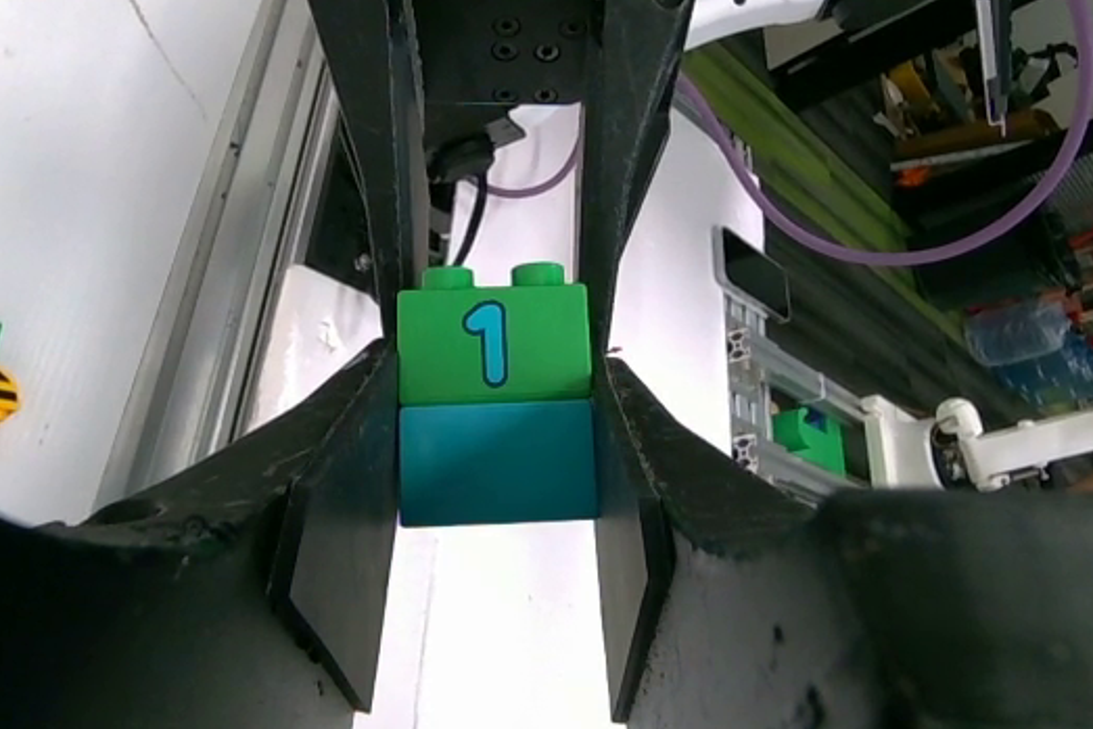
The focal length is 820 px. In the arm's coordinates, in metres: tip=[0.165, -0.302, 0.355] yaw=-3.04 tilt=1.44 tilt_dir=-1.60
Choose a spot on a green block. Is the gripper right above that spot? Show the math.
Green block: pixel (477, 343)
Going straight down, the gripper lands at: (497, 368)
Offset right in the picture ≈ -0.011 m
Offset up in the picture ≈ -0.001 m
Picture right, in the arm's axes = (cos(yaw), sin(yaw)) = (cos(-3.04), sin(-3.04)) = (-0.995, -0.101)
Picture up, in the arm's axes = (-sin(yaw), cos(yaw)) = (0.101, -0.995)
Move = offset right × picture right + offset up × picture up = -0.011 × (-0.995, -0.101) + (-0.001) × (0.101, -0.995) = (0.011, 0.002) m
Goal = tip + move = (0.165, -0.302) + (0.011, 0.002) = (0.176, -0.300) m
Distance to move = √(0.011² + 0.002²) = 0.011 m
Lined up (within 0.02 m)? 0.011 < 0.02, so yes
